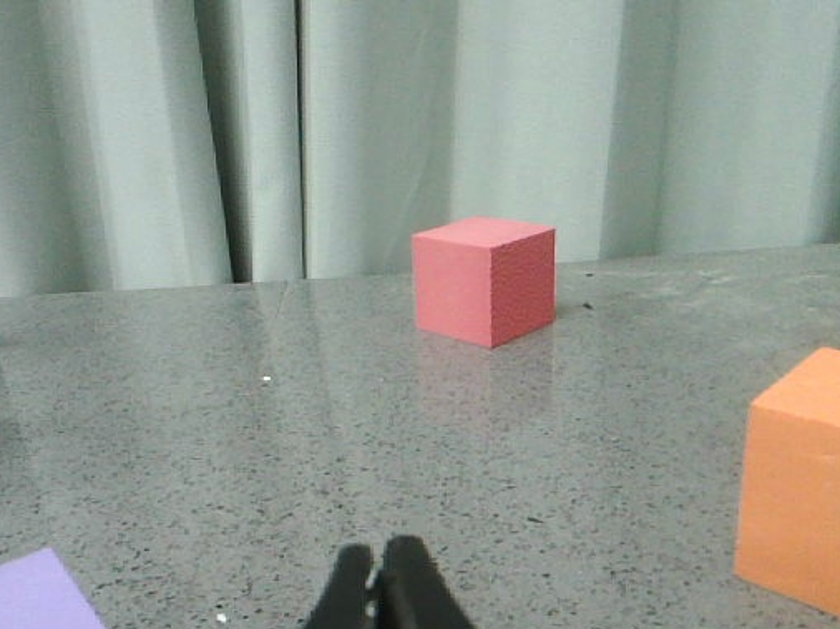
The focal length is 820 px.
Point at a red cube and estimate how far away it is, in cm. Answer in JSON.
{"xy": [483, 279], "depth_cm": 45.7}
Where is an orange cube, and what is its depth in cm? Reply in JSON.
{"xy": [835, 485], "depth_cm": 23.2}
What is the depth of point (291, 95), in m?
0.587
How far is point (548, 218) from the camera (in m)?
0.640
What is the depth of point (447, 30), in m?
0.605
